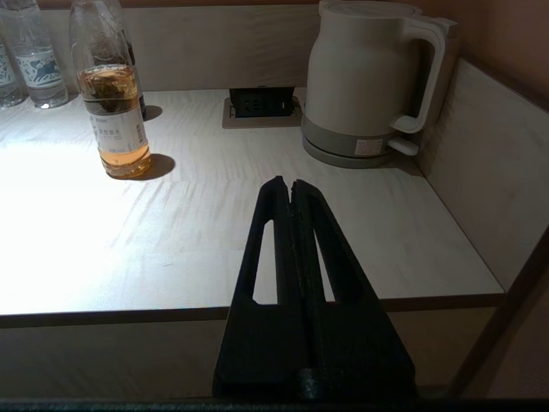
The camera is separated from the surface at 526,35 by 33 cm.
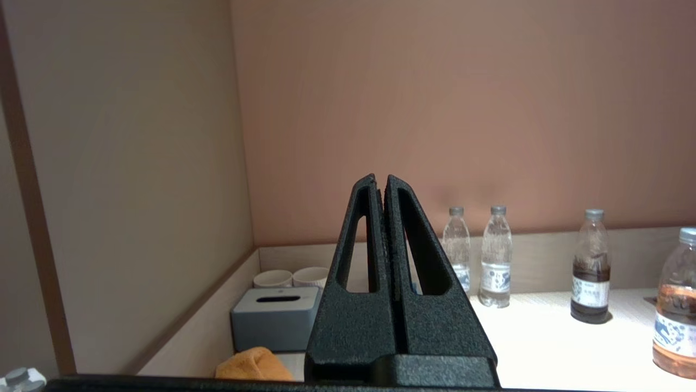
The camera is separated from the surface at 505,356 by 63 cm.
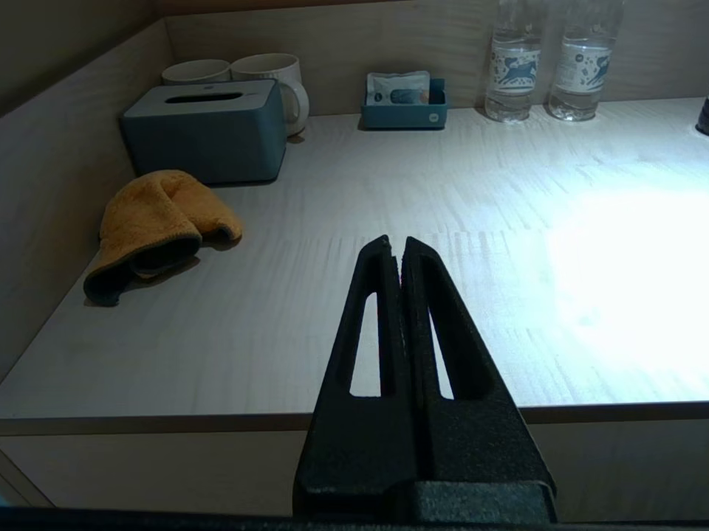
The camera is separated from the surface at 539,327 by 36 cm.
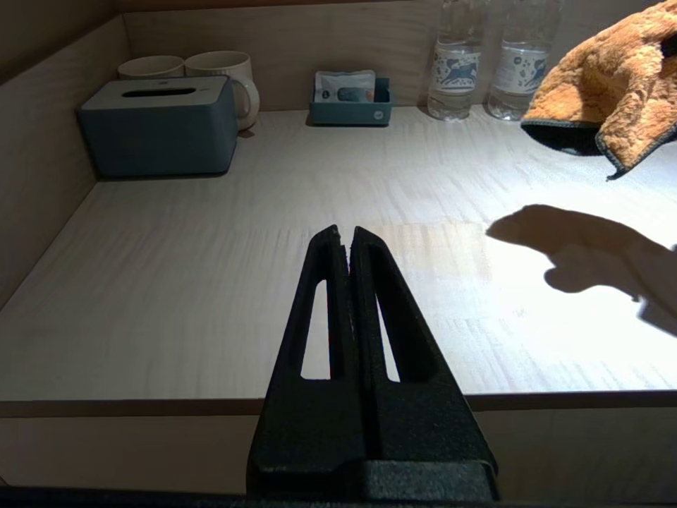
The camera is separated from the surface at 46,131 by 44 cm.
